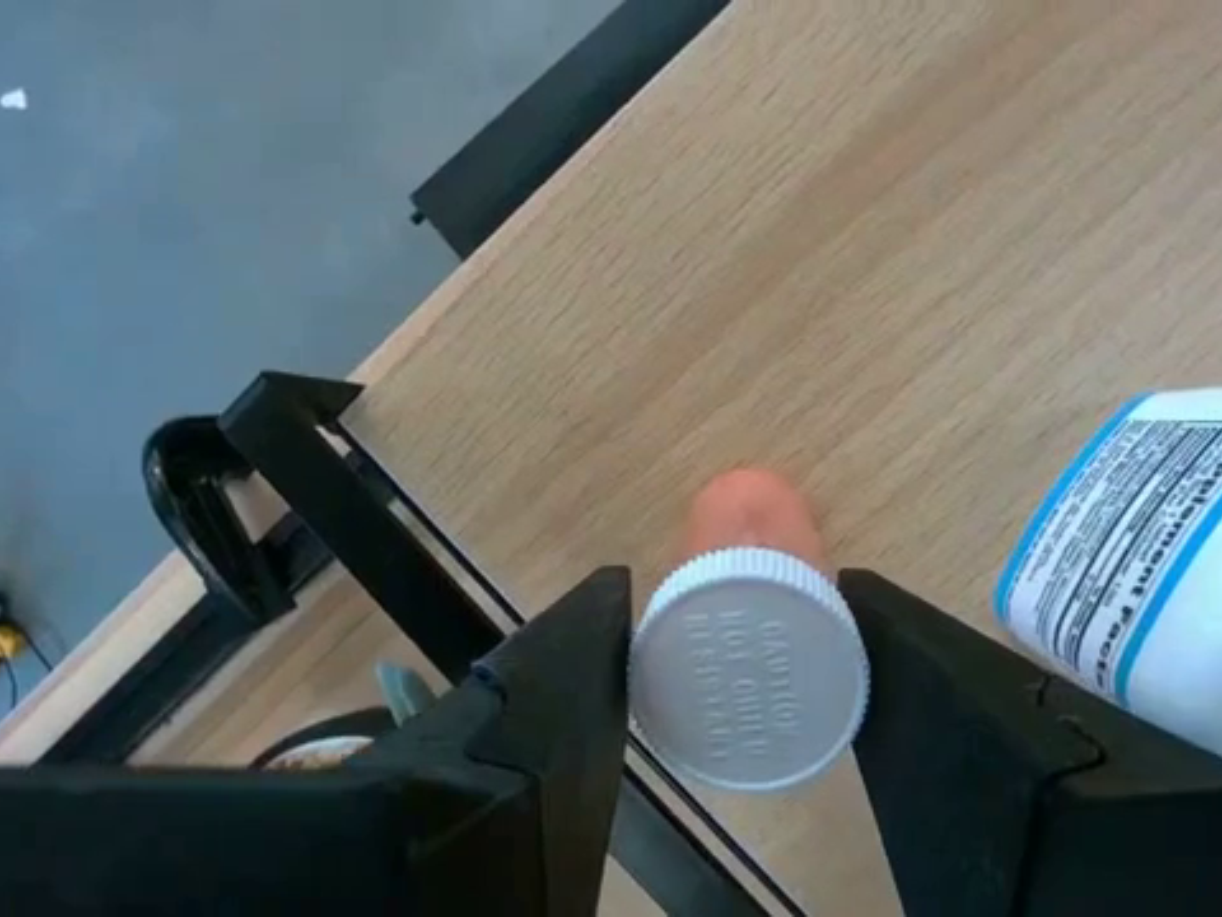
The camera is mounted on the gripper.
Seen from the wrist camera, is moving the blue label toward the white cap at pixel (749, 668) a move to the right or to the left?
Answer: Left
Is the white cap at pixel (749, 668) too wide to fit in a gripper that opens to 60 millimetres?
Answer: No
